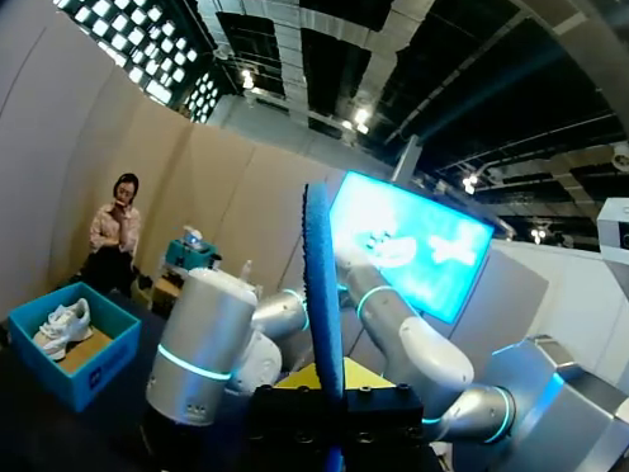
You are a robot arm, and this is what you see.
[request] From where this photo was taken, how far away is the surface at (277,244)?
[A] 2.4 meters
[B] 3.7 meters
[reply] A
[request] From where this photo was taken, how far away is the surface at (174,116)?
[A] 1.1 meters
[B] 2.3 meters
[reply] B
[request] From where this photo was taken, how far away is the surface at (310,78)?
[A] 6.0 meters
[B] 3.8 meters
[reply] A
[request] From where this photo was taken, how far away is the surface at (462,98)?
[A] 4.1 meters
[B] 2.2 meters
[C] 13.8 meters
[D] 7.5 meters
[reply] A
[request] From where this photo was taken, how far away is the surface at (133,249)?
[A] 3.3 meters
[B] 1.0 meters
[C] 1.8 meters
[reply] C
[request] What is the Euclidean distance between the surface at (174,116) and the surface at (462,98)?
[A] 2.7 meters
[B] 8.3 meters
[C] 14.6 meters
[D] 4.8 meters
[reply] D
